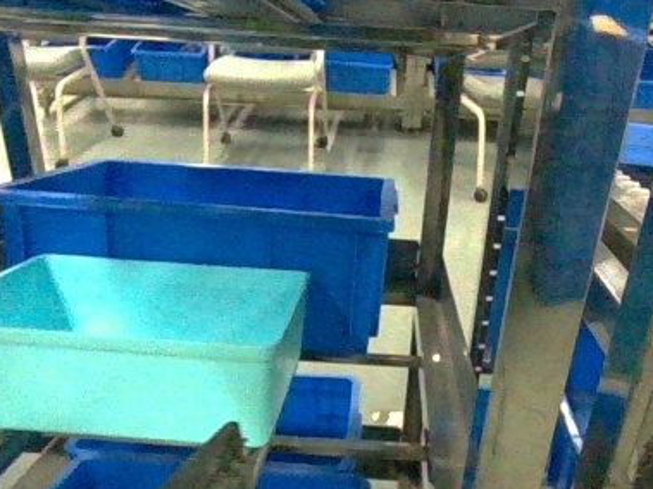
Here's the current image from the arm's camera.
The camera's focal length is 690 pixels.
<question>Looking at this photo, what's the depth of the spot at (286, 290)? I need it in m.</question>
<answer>0.794 metres.</answer>
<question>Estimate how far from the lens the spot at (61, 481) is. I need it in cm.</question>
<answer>91.8 centimetres.</answer>
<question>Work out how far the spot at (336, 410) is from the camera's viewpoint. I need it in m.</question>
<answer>1.240 metres.</answer>
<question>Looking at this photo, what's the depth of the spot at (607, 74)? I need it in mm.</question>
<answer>270 millimetres.</answer>
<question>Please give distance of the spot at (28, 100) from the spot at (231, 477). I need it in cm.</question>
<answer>113.1 centimetres.</answer>
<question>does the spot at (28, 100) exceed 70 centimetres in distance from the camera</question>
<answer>Yes.</answer>
